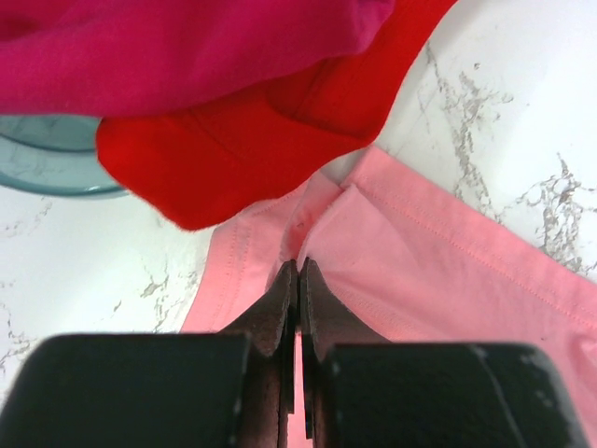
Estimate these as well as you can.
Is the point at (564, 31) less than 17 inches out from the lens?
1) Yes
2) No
1
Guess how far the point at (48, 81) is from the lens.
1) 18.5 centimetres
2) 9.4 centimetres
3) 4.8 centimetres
2
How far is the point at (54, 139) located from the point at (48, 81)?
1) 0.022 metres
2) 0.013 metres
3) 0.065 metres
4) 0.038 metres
4
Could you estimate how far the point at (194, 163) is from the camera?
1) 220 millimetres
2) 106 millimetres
2
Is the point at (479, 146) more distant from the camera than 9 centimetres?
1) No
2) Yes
2
